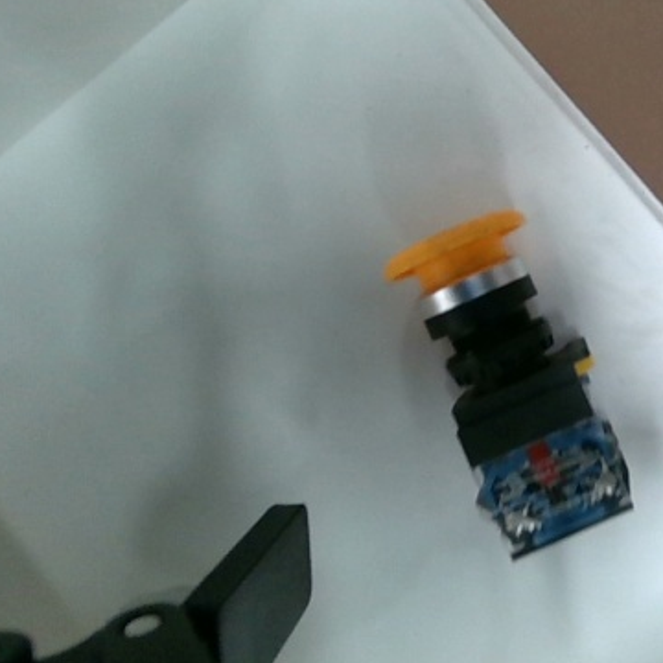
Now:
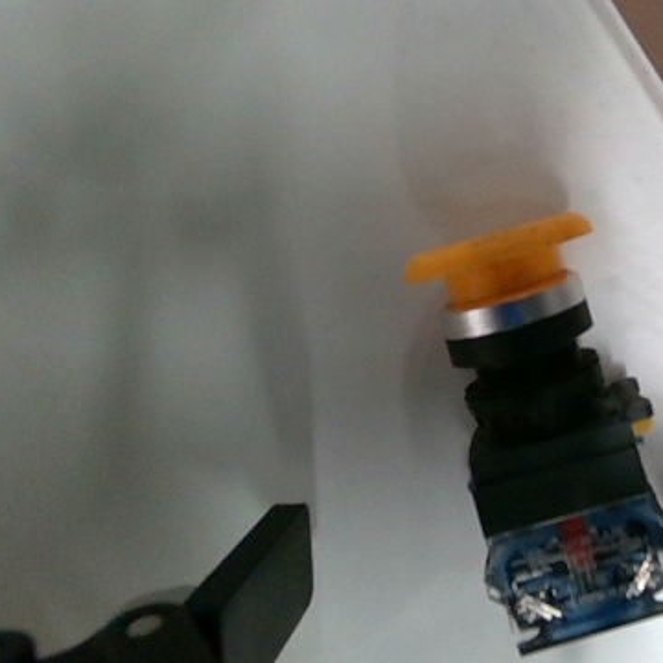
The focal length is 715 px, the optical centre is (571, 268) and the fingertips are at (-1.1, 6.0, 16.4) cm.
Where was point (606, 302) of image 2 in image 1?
[554, 280]
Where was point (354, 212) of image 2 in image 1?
[347, 239]
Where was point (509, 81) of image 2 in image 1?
[453, 119]
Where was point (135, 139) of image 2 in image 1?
[166, 218]
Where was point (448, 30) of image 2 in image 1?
[400, 87]
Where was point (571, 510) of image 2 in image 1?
[535, 437]
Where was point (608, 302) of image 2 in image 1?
[556, 280]
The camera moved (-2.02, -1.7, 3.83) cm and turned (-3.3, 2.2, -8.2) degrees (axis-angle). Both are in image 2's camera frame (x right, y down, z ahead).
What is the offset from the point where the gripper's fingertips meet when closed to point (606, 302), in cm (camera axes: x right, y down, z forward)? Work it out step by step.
Same point in image 1: (554, 280)
Lens distortion: small
With the camera's turn undone = (554, 280) rotated by (3.3, -2.2, 8.2) degrees = (528, 234)
Parallax in x = 528 - 606 = -78 px
Pixels from centre = 528 - 571 = -43 px
Depth = (focal length × move right - pixels from centre × move ahead) / parallax = (715 × (-2.02) - (-43) × 3.83) / (-78) = (-1444.3 - (-164.69)) / (-78) = -1279.61 / (-78) = 16.4 cm
Right of the camera = (x - centre x) × depth / focal length = (606 - 571) × 16.4 / 715 = 0.8 cm
Down from the camera = (y - centre y) × depth / focal length = (302 - 268) × 16.4 / 715 = 0.8 cm
From the fingertips = (right, down, depth) - fingertips = (0.8, 0.8, 16.4) - (-1.1, 6.0, 16.4) = (1.9, -5.2, 0.0) cm
Between the fingers? no
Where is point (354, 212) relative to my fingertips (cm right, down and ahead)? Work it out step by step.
Same point in image 1: (347, 239)
Lens distortion: small
With the camera's turn undone = (347, 239) rotated by (3.3, -2.2, 8.2) degrees = (325, 163)
Parallax in y = 163 - 212 = -49 px
Pixels from centre = 163 - 268 = -105 px
Depth = (focal length × move down - pixels from centre × move ahead) / parallax = (715 × (-1.7) - (-105) × 3.83) / (-49) = (-1215.5 - (-402.15)) / (-49) = -813.35 / (-49) = 16.6 cm
Right of the camera = (x - centre x) × depth / focal length = (354 - 571) × 16.6 / 715 = -5.0 cm
Down from the camera = (y - centre y) × depth / focal length = (212 - 268) × 16.6 / 715 = -1.3 cm
From the fingertips = (right, down, depth) - fingertips = (-5.0, -1.3, 16.6) - (-1.1, 6.0, 16.4) = (-3.9, -7.3, 0.2) cm
Between the fingers? no
